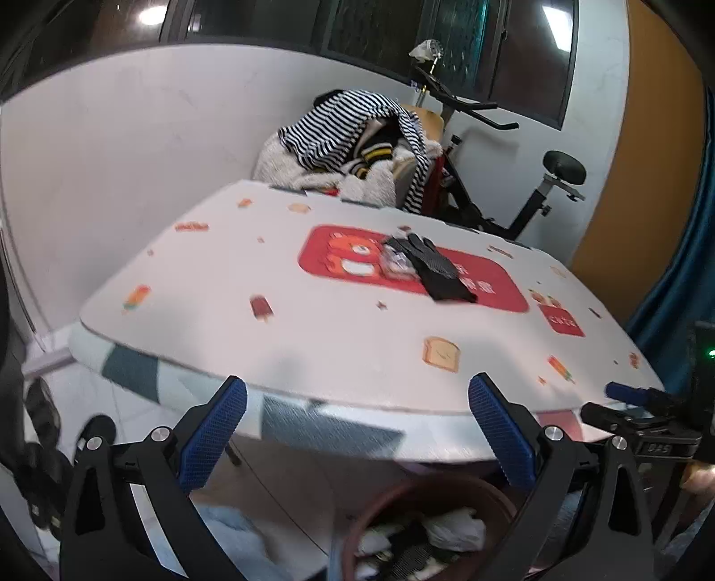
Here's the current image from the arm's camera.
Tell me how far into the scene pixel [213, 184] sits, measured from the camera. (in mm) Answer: Maybe 925 millimeters.
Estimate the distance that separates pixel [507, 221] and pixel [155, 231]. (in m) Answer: It comes to 1.641 meters.
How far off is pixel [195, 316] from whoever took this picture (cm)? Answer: Roughly 25.7 centimeters.
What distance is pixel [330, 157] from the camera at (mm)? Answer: Roughly 872 millimeters from the viewpoint.
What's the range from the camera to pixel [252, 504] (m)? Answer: It's 0.470 meters away.
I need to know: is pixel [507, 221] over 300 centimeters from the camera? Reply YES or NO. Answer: NO
